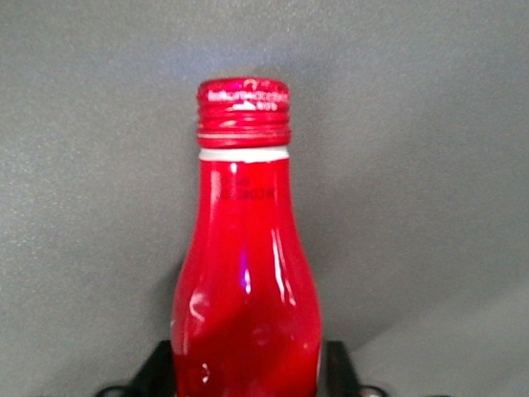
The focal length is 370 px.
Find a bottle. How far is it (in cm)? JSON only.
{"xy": [247, 287], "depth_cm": 10.6}
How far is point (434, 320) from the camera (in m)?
0.167
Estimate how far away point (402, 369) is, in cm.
17.3
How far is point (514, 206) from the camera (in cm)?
15.6
